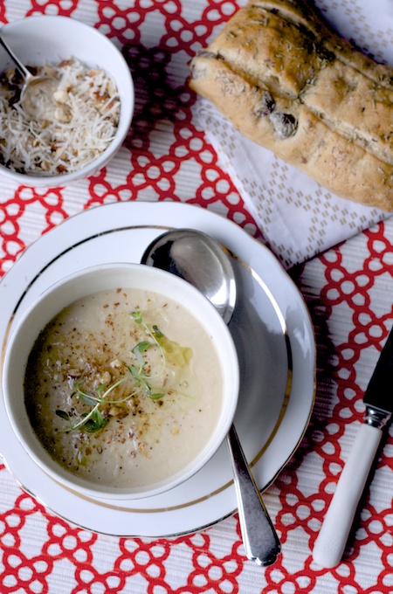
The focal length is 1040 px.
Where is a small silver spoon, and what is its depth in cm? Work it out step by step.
Pixel: (222, 294)
Edge pixels: (185, 229), (266, 564)
Span in the image = √((266 − 185)² + (564 − 229)²) = 345 px
True span ≈ 18.5 cm
Depth = focal length × true span / span in the image = 1040 × 18.5 / 345 = 55.8 cm
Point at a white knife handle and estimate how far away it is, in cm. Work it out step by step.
Pixel: (346, 499)
Edge pixels: (321, 565), (372, 427)
Span in the image = √((372 − 321)² + (565 − 427)²) = 147 px
True span ≈ 8.1 cm
Depth = focal length × true span / span in the image = 1040 × 8.1 / 147 = 57.3 cm
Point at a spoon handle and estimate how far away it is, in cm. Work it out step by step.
Pixel: (251, 508)
Edge pixels: (232, 424), (267, 564)
Span in the image = √((267 − 232)² + (564 − 424)²) = 144 px
True span ≈ 7.6 cm
Depth = focal length × true span / span in the image = 1040 × 7.6 / 144 = 54.9 cm
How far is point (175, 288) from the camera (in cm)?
52.0
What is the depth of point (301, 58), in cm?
55.8
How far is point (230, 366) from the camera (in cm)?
50.7
